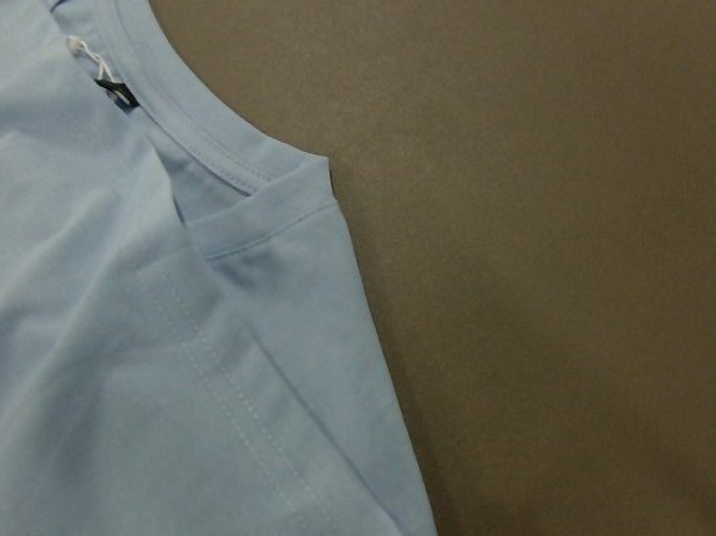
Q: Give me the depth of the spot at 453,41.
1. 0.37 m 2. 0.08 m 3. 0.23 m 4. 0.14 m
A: 3.
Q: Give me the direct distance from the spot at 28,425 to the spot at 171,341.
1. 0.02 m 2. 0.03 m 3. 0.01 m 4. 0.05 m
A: 4.
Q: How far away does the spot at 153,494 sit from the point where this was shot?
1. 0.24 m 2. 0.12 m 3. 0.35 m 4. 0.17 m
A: 4.
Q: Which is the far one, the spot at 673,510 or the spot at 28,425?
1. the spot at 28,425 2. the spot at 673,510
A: 1.
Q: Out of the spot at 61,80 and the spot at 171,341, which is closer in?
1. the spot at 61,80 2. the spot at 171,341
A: 2.
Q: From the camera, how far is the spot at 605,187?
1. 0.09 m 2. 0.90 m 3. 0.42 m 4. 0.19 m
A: 4.
